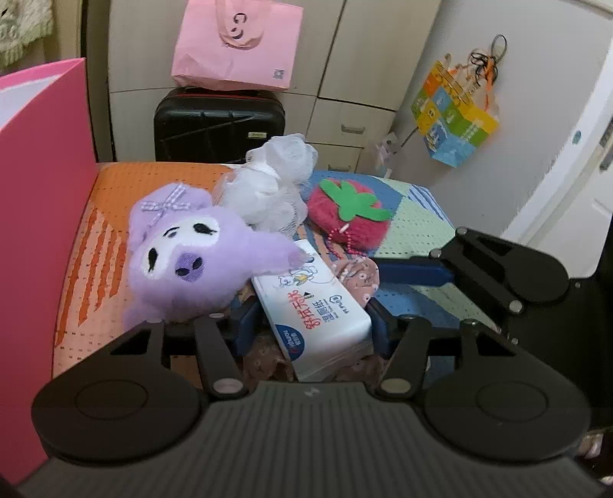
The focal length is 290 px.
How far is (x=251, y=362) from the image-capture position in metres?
0.121

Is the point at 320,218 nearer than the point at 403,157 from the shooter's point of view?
Yes

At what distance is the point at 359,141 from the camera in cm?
107.9

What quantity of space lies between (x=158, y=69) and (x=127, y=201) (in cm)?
72.3

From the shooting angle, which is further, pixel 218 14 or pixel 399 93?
pixel 399 93

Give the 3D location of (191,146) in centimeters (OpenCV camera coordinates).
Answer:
(-30.6, -23.4, 67.0)

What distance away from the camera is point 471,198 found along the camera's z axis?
70.2 cm

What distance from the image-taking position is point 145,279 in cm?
12.7

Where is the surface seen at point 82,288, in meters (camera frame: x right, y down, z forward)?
(-0.144, 0.033, 0.137)

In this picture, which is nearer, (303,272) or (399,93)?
(303,272)

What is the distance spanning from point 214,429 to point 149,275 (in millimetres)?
105

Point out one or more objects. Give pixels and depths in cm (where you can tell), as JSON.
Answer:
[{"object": "green felt leaf", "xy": [349, 214], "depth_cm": 19.8}, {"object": "checked bow", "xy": [170, 205], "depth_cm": 15.7}, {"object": "tall open-topped pink cardboard box", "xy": [43, 237]}, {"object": "patchwork-covered tabletop", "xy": [418, 225], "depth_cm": 27.2}]

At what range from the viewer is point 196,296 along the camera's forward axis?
0.127 m

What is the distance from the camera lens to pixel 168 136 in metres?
0.634

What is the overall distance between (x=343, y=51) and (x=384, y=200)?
2.446 feet

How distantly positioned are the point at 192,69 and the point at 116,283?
2.116ft

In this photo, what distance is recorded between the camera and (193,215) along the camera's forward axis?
5.90 inches

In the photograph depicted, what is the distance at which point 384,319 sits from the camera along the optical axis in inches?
4.49
